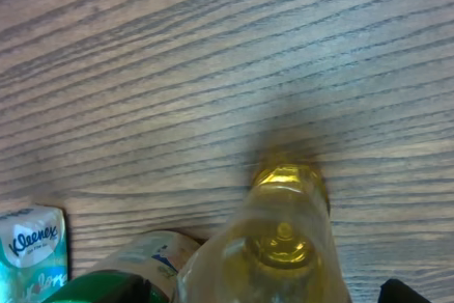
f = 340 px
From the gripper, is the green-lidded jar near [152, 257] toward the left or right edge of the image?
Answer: Left
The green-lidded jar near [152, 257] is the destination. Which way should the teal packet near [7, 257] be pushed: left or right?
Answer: Right
